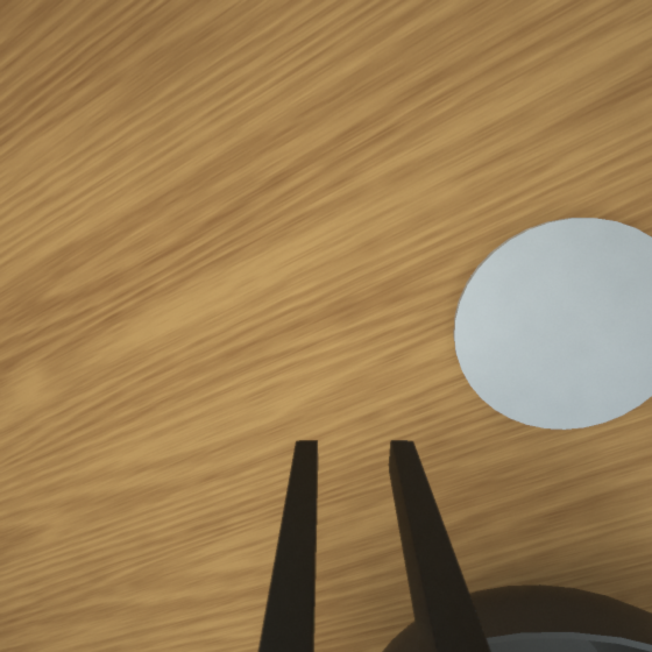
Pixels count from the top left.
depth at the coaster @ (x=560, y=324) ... 7.3 inches.
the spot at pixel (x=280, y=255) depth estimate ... 7.8 inches.
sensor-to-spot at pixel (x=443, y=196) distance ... 7.1 inches.
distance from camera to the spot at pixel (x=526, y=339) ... 7.4 inches.
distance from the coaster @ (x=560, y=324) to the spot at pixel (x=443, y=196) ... 2.9 inches.
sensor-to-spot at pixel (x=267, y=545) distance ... 9.7 inches.
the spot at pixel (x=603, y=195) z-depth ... 6.8 inches.
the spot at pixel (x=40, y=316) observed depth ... 8.9 inches.
